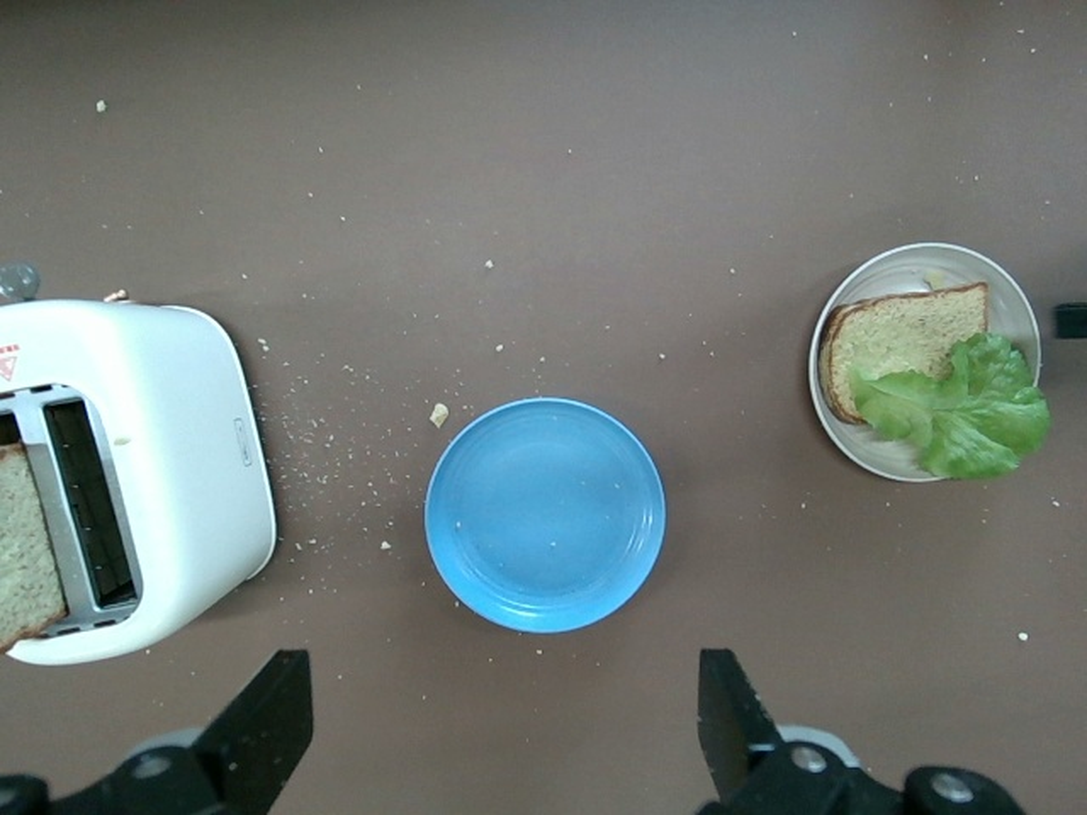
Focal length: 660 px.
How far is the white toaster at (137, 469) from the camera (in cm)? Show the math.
True size ≈ 21.9 cm
Opposite edges: (130, 304), (145, 648)
Size in pixels = √((145 − 130)² + (648 − 304)²) = 344 px
Distance from the camera = focal length × true size / size in pixels = 660 × 21.9 / 344 = 42.0 cm
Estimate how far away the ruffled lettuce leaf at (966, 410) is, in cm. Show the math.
True size ≈ 13.2 cm
Opposite edges: (883, 436), (1037, 389)
Size in pixels = √((1037 − 883)² + (436 − 389)²) = 161 px
Distance from the camera = focal length × true size / size in pixels = 660 × 13.2 / 161 = 54.1 cm
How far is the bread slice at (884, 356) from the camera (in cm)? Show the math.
True size ≈ 12.6 cm
Opposite edges: (820, 371), (965, 339)
Size in pixels = √((965 − 820)² + (371 − 339)²) = 148 px
Distance from the camera = focal length × true size / size in pixels = 660 × 12.6 / 148 = 56.2 cm
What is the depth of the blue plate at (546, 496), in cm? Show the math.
True size ≈ 19.7 cm
Opposite edges: (432, 477), (657, 552)
Size in pixels = √((657 − 432)² + (552 − 477)²) = 237 px
Distance from the camera = focal length × true size / size in pixels = 660 × 19.7 / 237 = 54.9 cm
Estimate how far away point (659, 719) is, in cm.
58.7
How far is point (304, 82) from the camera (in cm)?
52.3
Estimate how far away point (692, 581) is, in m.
0.576
